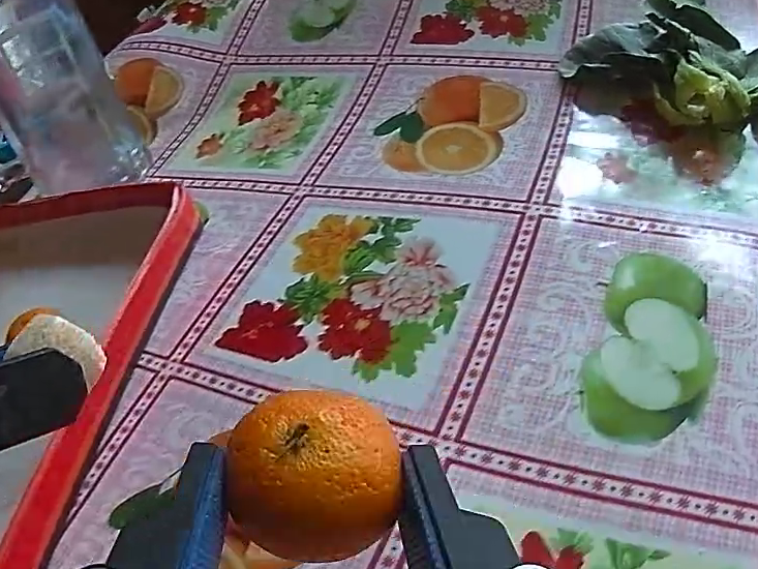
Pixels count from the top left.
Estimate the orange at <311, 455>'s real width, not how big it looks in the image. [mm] Maybe 31 mm.
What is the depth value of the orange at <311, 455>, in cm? It's 10.8 cm away.
